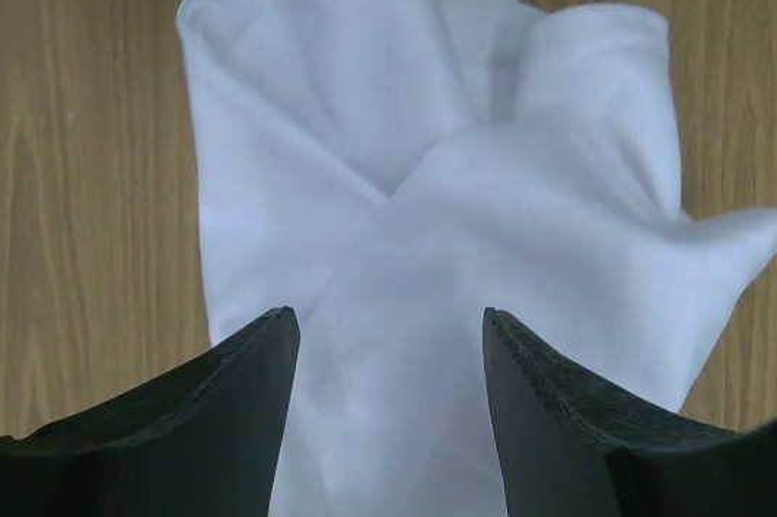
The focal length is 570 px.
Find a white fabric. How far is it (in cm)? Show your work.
Location: (427, 150)
Edge pixels: (202, 266), (774, 210)
Span in pixels = √((774 − 202)² + (266 − 210)²) = 575 px
Physical span ≈ 18.4 cm
Distance = focal length × physical span / span in pixels = 570 × 18.4 / 575 = 18.2 cm
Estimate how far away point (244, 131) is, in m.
0.195
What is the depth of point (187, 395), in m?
0.089
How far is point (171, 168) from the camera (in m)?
0.219
